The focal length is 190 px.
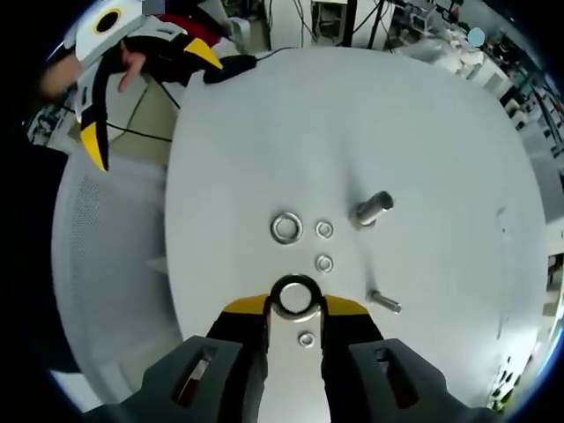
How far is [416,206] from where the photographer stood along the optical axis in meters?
0.20

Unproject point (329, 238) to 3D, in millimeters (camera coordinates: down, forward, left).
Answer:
(24, 204, -45)

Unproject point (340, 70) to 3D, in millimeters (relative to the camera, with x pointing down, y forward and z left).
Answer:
(-278, 265, -98)

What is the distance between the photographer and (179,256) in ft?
0.69

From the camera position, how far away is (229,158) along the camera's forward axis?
0.766 ft

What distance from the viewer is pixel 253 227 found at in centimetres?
21.1

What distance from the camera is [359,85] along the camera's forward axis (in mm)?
254

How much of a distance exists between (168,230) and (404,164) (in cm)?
33.9

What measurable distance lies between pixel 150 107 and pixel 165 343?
3.782 ft

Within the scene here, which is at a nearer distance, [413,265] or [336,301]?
[336,301]

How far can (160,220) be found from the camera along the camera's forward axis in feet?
0.75

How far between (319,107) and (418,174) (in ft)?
0.57

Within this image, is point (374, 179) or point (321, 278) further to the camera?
point (374, 179)

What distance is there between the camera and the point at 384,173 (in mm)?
217

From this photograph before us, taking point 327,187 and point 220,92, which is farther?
point 220,92

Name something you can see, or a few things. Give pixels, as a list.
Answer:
- large washer (294,296)

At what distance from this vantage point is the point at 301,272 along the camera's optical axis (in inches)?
7.78

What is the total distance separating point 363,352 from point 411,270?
18.4cm
